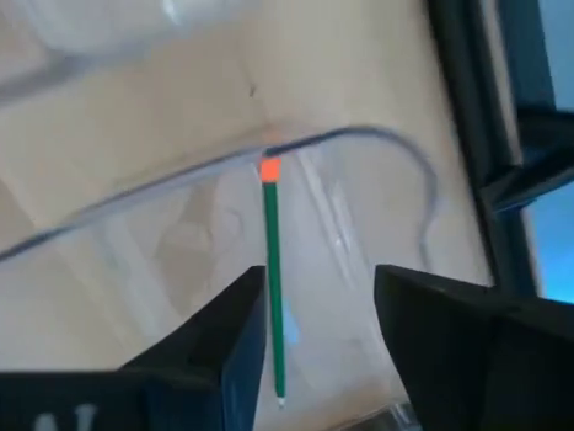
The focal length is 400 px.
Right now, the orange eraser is one hundred thirty-two millimetres from the gripper tips.
